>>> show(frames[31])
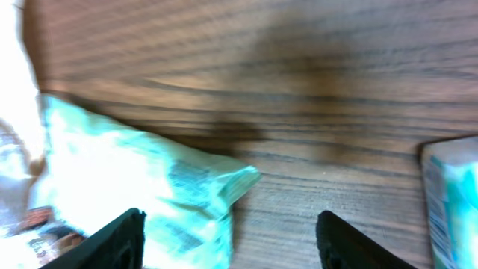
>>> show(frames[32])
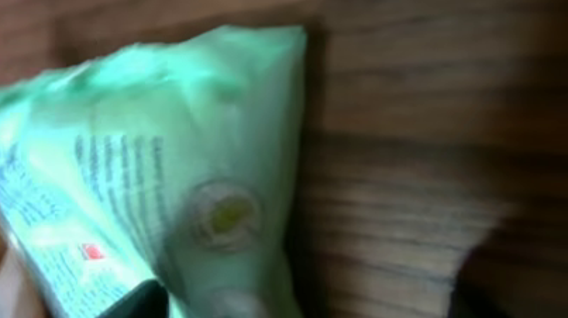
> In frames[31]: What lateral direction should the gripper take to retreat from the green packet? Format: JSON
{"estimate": "right"}
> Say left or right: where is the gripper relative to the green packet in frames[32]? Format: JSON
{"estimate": "right"}
